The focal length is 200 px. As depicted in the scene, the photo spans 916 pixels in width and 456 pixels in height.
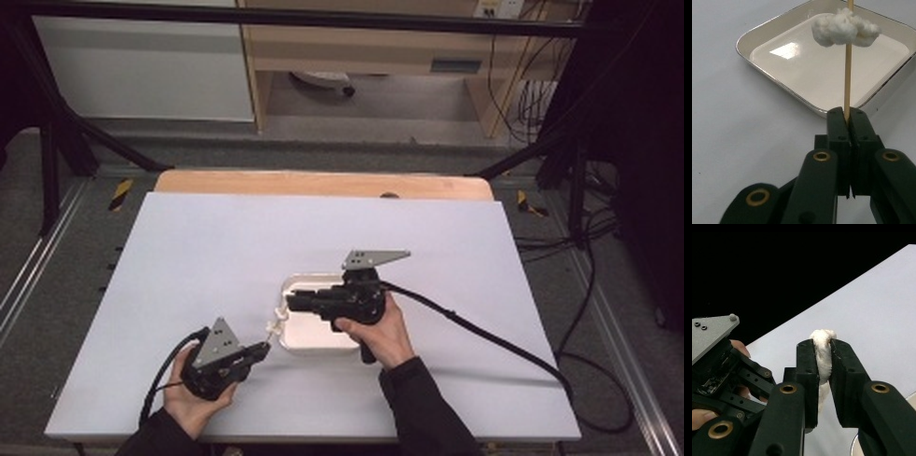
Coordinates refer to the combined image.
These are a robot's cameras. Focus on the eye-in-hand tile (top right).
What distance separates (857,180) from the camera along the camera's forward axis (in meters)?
0.076

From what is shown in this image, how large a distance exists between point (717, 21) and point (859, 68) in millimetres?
199

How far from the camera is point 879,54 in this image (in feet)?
0.685

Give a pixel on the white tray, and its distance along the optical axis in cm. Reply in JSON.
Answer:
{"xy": [766, 33], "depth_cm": 23.1}

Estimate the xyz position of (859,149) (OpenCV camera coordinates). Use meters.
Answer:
(0.021, 0.014, 0.074)

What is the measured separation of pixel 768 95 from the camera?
0.188 m

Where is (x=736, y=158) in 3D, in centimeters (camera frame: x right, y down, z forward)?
(-4.9, 3.4, 15.3)

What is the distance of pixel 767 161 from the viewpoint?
0.149m

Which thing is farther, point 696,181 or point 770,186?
point 696,181

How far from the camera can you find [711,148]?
0.526 ft

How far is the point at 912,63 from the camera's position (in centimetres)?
20.0

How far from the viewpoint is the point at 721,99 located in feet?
0.624

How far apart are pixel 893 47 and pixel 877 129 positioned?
0.111 metres

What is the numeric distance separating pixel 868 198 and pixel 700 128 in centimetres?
13.9

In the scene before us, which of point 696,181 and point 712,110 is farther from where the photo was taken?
point 712,110

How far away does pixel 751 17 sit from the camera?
0.277 meters

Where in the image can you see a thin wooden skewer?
[848, 79]

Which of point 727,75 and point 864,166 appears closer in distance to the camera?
point 864,166
